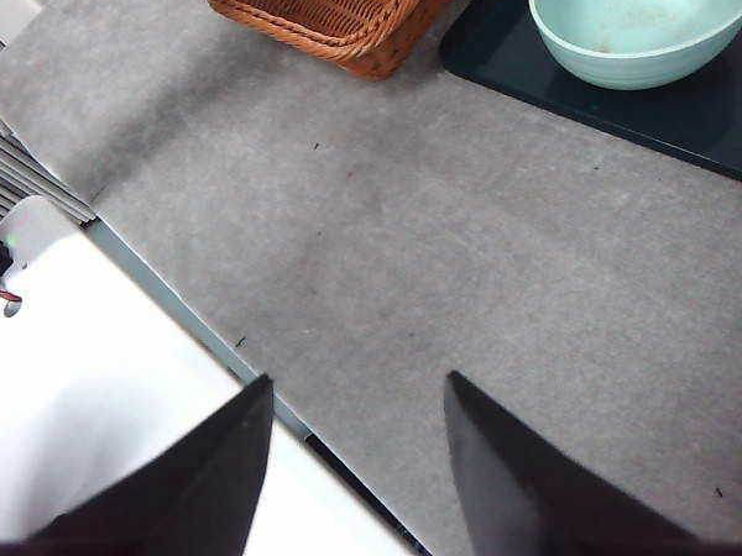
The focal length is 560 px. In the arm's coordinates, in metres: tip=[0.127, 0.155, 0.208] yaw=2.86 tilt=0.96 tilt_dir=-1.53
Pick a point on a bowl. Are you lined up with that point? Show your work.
Bowl: pixel (631, 26)
Going straight down, the gripper lands at: (512, 496)
Gap right in the picture ~ 0.112 m
Gap up in the picture ~ 0.273 m
Picture right, in the arm's axes = (cos(yaw), sin(yaw)) = (cos(2.86), sin(2.86)) = (-0.961, 0.278)
Picture up, in the arm's axes = (-sin(yaw), cos(yaw)) = (-0.278, -0.961)
Move = gap right * picture right + gap up * picture up = 0.112 * (-0.961, 0.278) + 0.273 * (-0.278, -0.961) = (-0.184, -0.231) m
Goal = tip + move = (0.127, 0.155) + (-0.184, -0.231) = (-0.057, -0.076) m
Distance to move = sqrt((-0.184)**2 + (-0.231)**2) = 0.295 m
Lined up (within 0.02 m)? 0.295 >= 0.02, so no
